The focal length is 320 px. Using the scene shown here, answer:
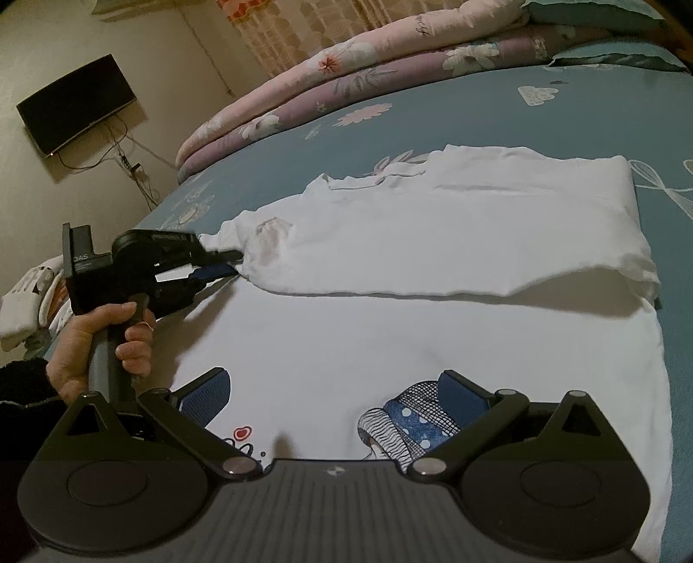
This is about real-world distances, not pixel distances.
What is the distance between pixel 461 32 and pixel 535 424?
912 mm

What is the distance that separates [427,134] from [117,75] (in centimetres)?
209.8

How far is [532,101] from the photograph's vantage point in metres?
0.343

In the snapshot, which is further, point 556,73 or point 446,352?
point 556,73

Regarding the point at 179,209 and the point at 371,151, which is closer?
the point at 371,151

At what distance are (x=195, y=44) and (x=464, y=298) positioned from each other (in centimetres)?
287.5

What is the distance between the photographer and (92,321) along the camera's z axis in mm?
213

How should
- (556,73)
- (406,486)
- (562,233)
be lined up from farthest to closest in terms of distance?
(556,73) > (562,233) > (406,486)

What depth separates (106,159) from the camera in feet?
4.771

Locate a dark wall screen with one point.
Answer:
[76,104]

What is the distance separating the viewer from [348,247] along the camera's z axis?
10.34 inches

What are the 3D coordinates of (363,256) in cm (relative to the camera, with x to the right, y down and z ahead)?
(2.2, -3.1, 24.4)

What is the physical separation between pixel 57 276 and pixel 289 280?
947mm

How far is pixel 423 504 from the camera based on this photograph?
45 mm

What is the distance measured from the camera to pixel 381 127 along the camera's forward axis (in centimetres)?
50.9

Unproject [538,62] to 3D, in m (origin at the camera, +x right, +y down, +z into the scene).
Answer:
(0.516, -0.596, 0.528)

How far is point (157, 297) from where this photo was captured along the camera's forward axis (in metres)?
0.293

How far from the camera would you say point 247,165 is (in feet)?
2.549
